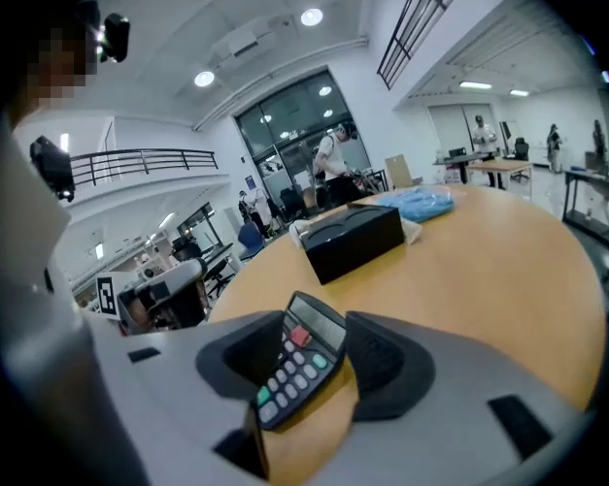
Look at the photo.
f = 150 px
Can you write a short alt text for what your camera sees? A gripper reaches for a calculator on a round wooden table in a large, bright room with people in the background.
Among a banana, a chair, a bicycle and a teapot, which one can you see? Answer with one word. Chair
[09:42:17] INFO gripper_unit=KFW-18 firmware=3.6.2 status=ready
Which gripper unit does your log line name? Gripper unit KFW-18
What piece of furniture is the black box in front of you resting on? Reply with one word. Table
How far is the calculator seen at (300, 368) to point (283, 264)? ~1.1 feet
